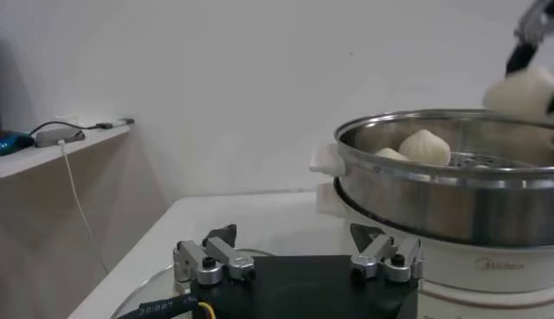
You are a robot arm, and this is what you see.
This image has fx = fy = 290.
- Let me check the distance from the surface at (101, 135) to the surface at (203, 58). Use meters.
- 0.283 m.
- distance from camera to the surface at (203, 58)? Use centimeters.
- 65.8 cm.
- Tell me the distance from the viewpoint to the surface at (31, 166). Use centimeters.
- 46.2 cm.
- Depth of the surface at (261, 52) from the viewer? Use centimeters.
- 64.3 cm.
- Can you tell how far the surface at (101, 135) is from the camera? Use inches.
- 24.2 in.
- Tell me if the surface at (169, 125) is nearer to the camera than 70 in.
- Yes.
